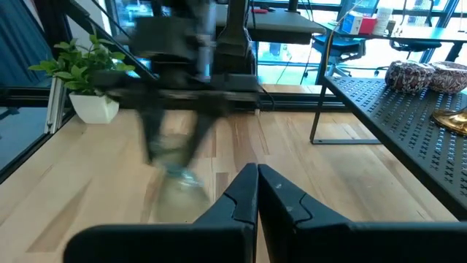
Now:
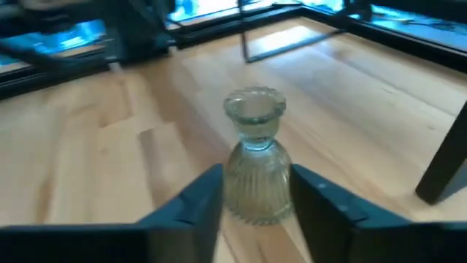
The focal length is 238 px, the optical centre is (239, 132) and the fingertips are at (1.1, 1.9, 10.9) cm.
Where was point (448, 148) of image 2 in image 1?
out of view
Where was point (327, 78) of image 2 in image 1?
[372, 181]
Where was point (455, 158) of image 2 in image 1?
out of view
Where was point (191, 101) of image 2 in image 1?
[260, 161]
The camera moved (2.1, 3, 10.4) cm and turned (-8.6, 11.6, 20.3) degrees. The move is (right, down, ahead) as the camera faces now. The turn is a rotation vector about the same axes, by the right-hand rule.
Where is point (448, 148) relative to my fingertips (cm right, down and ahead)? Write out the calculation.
In image 1: out of view, so can't triangulate
Depth by eye ≈ 15.1 cm
Right of the camera ≈ 13.5 cm
Down from the camera ≈ 1.0 cm
Offset = (right, down, depth) − fingertips = (13.5, 1.0, 15.1) − (1.1, 1.9, 10.9) = (12.4, -0.9, 4.2) cm
Is that point where the fingertips would close? no
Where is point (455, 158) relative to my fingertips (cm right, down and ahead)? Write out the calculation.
In image 1: out of view, so can't triangulate
Depth by eye ≈ 14.9 cm
Right of the camera ≈ 13.7 cm
Down from the camera ≈ 1.6 cm
Offset = (right, down, depth) − fingertips = (13.7, 1.6, 14.9) − (1.1, 1.9, 10.9) = (12.6, -0.3, 4.0) cm
Is that point where the fingertips would close? no
